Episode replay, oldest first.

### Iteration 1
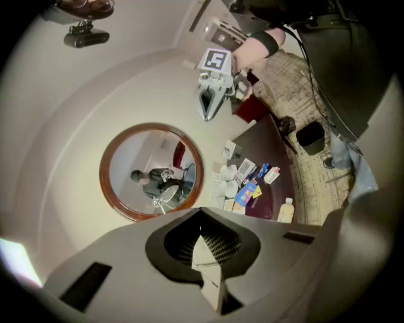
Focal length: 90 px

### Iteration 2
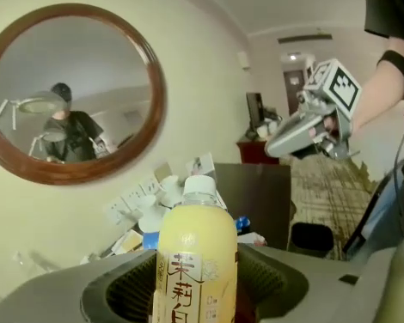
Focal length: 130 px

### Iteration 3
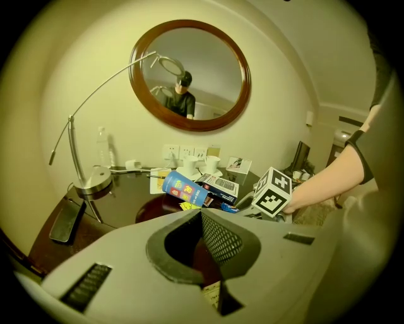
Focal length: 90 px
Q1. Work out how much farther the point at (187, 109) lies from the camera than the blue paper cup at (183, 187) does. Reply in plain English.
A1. Along the optical axis, the point at (187, 109) is offset behind the blue paper cup at (183, 187) by 18.7 cm.

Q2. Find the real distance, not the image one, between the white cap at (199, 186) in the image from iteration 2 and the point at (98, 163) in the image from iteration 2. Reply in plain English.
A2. The distance of the white cap at (199, 186) in the image from iteration 2 from the point at (98, 163) in the image from iteration 2 is about 45.4 cm.

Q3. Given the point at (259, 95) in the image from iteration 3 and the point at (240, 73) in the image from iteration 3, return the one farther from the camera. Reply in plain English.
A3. For the point at (259, 95) in the image from iteration 3 versus the point at (240, 73) in the image from iteration 3, the deeper object is the point at (259, 95) in the image from iteration 3.

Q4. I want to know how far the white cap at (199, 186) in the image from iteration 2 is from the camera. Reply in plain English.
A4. From the lens, the white cap at (199, 186) in the image from iteration 2 is about 11.6 cm away.

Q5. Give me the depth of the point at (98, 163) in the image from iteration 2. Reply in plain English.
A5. The distance between the camera and the point at (98, 163) in the image from iteration 2 comes out to 38.7 cm.

